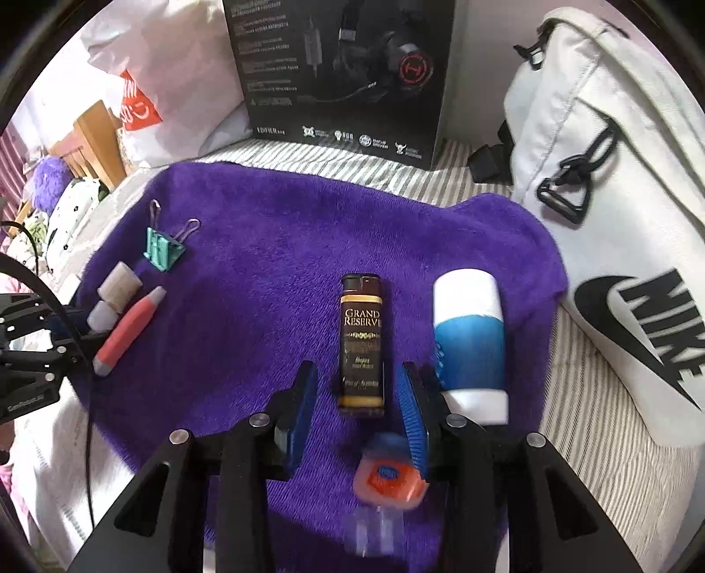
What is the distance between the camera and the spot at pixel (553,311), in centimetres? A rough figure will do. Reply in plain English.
From where the picture was taken, the spot at pixel (553,311) is about 12 centimeters away.

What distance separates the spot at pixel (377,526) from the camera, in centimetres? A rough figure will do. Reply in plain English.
Looking through the camera, the spot at pixel (377,526) is about 9 centimeters away.

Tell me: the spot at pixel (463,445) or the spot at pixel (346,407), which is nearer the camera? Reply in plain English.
Between the spot at pixel (463,445) and the spot at pixel (346,407), the lens is nearest to the spot at pixel (463,445).

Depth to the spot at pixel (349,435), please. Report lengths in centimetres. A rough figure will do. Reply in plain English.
The distance between the camera and the spot at pixel (349,435) comes out to 12 centimeters.

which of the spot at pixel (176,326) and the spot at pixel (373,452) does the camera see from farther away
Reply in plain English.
Of the two, the spot at pixel (176,326) and the spot at pixel (373,452), the farther is the spot at pixel (176,326).

